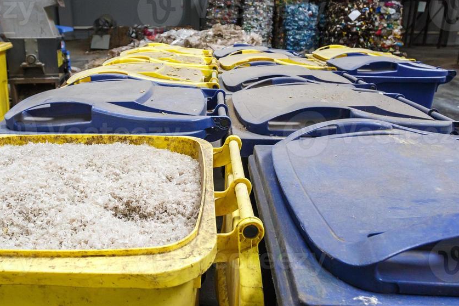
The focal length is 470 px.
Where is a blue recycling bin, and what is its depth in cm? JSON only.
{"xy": [120, 111], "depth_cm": 131.2}
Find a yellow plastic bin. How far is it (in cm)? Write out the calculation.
Pixel: (152, 73)
Edge pixels: (71, 76), (216, 76)
Span in the image = 216 - 71 = 145 px
Actual span ≈ 59.5 cm
Distance from the camera = focal length · actual span / span in the image = 470 · 59.5 / 145 = 192.9 cm
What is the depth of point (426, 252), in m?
0.727
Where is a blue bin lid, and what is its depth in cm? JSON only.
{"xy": [326, 107], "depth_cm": 136.1}
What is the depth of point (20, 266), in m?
0.667
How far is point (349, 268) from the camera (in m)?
0.721
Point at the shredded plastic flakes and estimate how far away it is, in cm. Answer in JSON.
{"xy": [55, 198], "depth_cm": 89.7}
